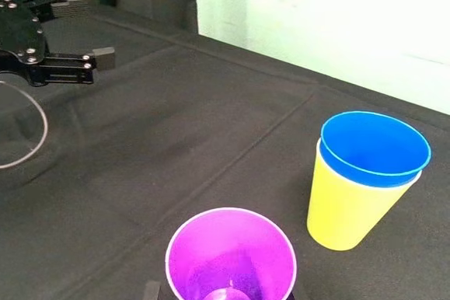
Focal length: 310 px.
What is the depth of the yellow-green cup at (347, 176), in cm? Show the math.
Physical size ≈ 9.8 cm
Edges: (306, 220), (400, 120)
Size in pixels = √((400 - 306)² + (220 - 120)²) = 137 px
Depth = focal length × physical size / size in pixels = 310 × 9.8 / 137 = 22.2 cm
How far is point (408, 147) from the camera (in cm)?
19.7
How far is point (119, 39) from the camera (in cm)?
55.8
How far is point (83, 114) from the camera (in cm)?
39.1
